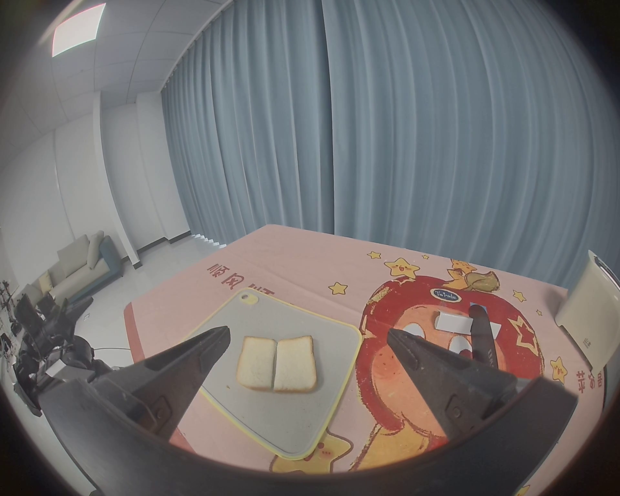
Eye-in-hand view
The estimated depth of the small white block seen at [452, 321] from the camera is 7.9 in.
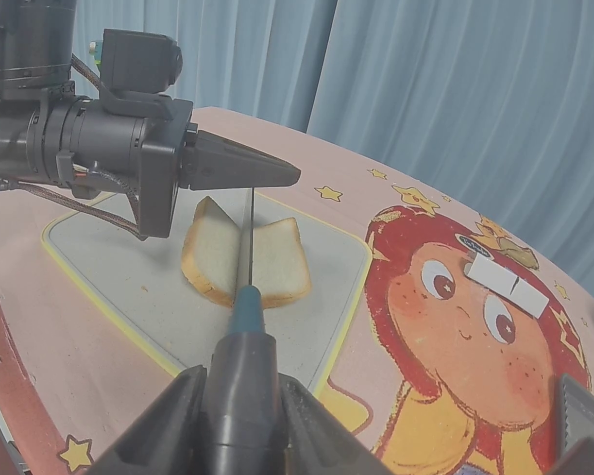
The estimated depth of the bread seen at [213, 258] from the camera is 6.2 in.
